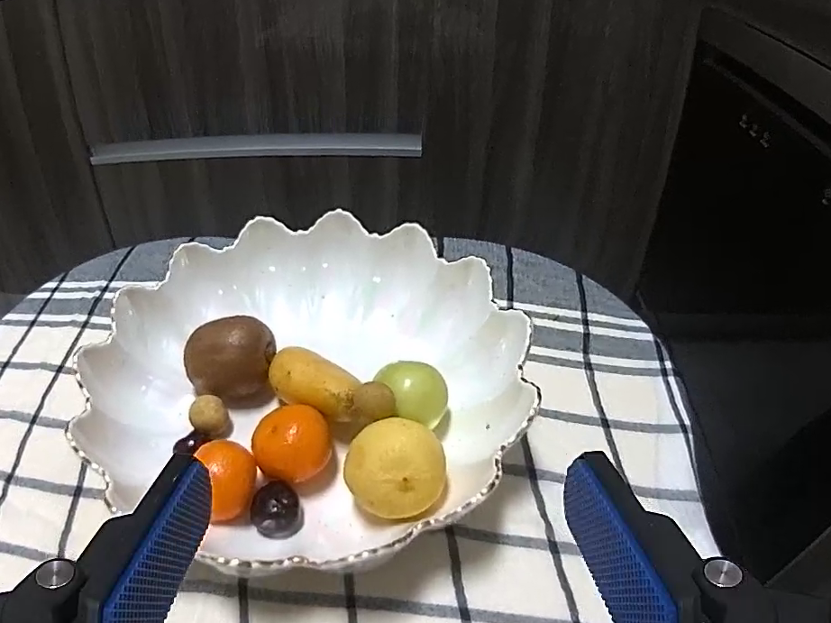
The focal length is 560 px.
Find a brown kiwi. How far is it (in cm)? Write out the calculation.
Location: (229, 356)
Edge pixels: (219, 397), (237, 315)
Size in the image = sqrt((237 - 219)**2 + (397 - 315)**2) = 84 px
Actual size ~ 5.4 cm
Distance from the camera = focal length * actual size / size in the image = 560 * 5.4 / 84 = 36.0 cm
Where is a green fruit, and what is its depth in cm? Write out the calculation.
Location: (417, 390)
Edge pixels: (376, 375), (447, 405)
Size in the image = sqrt((447 - 376)**2 + (405 - 375)**2) = 77 px
Actual size ~ 4.5 cm
Distance from the camera = focal length * actual size / size in the image = 560 * 4.5 / 77 = 32.7 cm
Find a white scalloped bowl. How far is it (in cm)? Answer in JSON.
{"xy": [324, 266], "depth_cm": 42.5}
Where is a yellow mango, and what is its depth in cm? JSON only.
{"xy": [315, 380], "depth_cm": 31.8}
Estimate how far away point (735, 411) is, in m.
0.601
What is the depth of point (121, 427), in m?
0.314
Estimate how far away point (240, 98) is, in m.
0.796
